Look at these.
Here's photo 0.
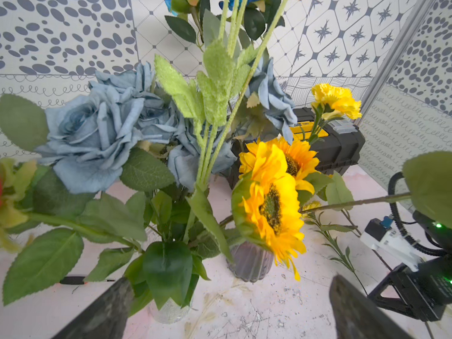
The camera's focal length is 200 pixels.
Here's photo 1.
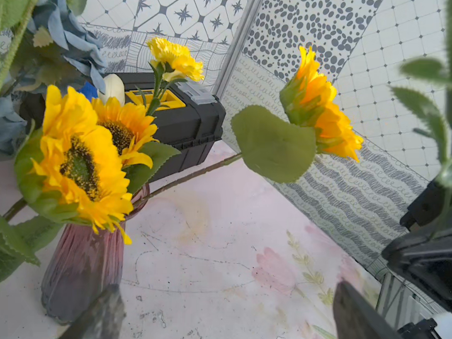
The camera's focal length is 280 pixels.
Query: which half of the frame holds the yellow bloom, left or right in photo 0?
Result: Right.
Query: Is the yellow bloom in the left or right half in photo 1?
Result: Left.
